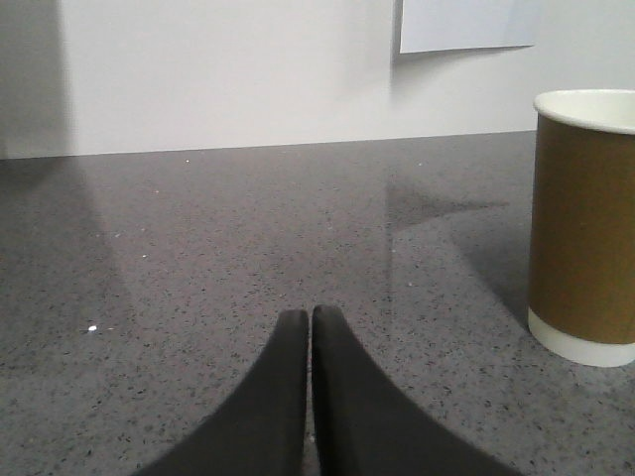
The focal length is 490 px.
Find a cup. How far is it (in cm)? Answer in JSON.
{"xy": [582, 215], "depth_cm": 23.3}
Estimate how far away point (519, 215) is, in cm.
42.2
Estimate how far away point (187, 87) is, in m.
0.626
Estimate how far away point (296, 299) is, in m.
0.312
